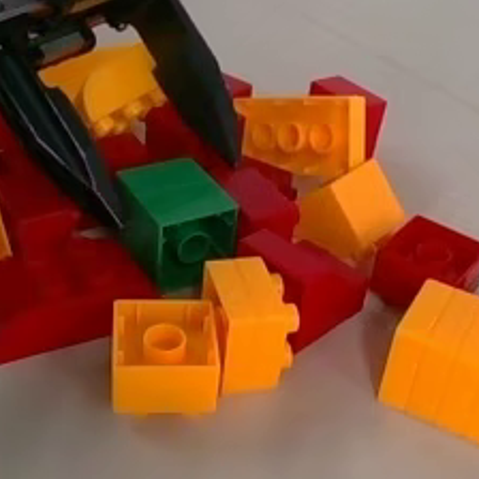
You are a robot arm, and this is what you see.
1. Tell me if the green block is wider than 1.7 cm. Reply YES or NO.
YES
2. How far would I have to move to get from the yellow brick at <353, 210> to the green block at <182, 219> in a straight line?
From the yellow brick at <353, 210> to the green block at <182, 219> it is 6.7 cm.
